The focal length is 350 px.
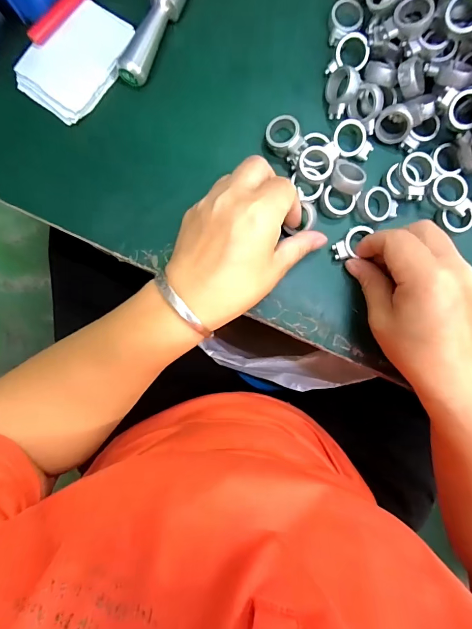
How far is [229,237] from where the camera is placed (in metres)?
0.209

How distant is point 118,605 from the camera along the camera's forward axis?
0.139 m

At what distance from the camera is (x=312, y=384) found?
416mm

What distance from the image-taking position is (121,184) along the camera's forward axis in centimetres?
28.0

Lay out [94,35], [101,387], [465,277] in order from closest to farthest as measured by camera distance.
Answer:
[465,277] → [101,387] → [94,35]

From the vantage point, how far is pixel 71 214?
0.891ft

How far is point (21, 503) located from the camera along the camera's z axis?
193mm

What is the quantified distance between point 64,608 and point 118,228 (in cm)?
22.9

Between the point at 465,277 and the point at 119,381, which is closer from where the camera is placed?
the point at 465,277

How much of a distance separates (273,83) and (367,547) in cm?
32.6

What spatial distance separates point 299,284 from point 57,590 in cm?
22.5

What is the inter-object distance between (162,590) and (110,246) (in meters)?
0.218

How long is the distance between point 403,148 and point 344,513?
0.880ft

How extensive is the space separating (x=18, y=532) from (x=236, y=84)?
1.036ft

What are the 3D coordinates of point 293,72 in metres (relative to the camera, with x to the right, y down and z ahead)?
(0.045, -0.189, 0.276)

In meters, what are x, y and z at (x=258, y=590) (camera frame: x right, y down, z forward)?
(0.011, 0.132, 0.168)

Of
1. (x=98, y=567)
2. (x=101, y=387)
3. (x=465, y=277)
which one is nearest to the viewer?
(x=98, y=567)

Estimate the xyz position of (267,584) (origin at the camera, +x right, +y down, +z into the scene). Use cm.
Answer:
(1.5, 13.1, 17.1)

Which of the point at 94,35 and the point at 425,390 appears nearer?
the point at 425,390

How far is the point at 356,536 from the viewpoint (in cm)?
20.8

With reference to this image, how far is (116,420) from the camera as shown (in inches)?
10.40

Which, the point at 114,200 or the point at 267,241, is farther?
the point at 114,200

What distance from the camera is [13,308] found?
1.007m
